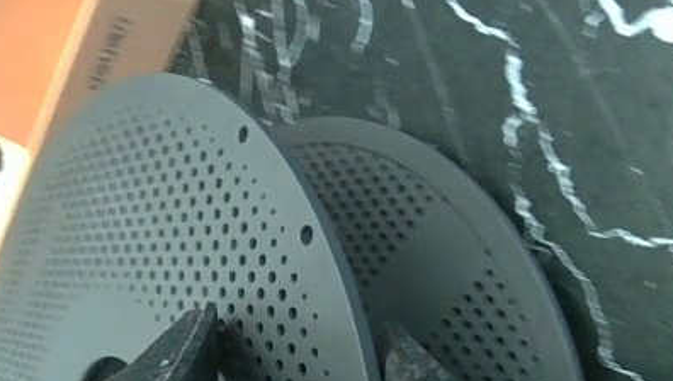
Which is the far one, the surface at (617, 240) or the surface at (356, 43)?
surface at (356, 43)
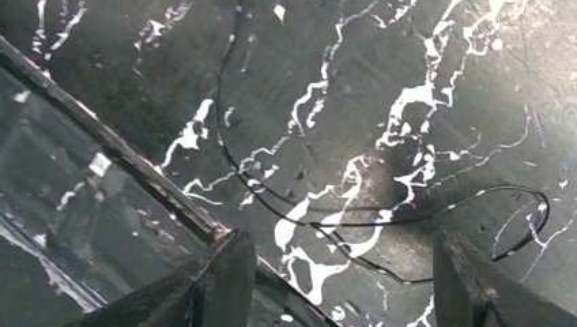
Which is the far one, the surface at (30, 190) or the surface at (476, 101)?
surface at (30, 190)
